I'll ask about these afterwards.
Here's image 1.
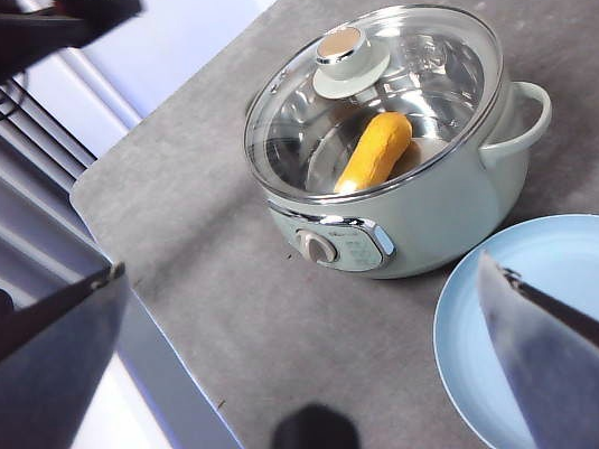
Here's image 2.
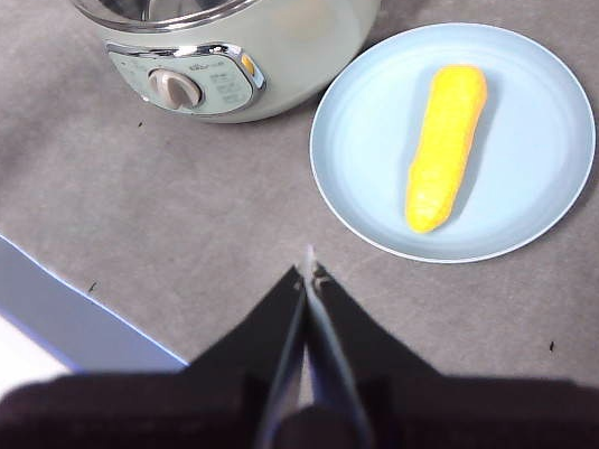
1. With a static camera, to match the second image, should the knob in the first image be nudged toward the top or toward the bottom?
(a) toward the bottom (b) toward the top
(b)
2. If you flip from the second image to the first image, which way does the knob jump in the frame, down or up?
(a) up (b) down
(b)
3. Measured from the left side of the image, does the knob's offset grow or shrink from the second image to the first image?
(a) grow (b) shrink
(a)
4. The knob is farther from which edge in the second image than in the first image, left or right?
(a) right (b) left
(a)
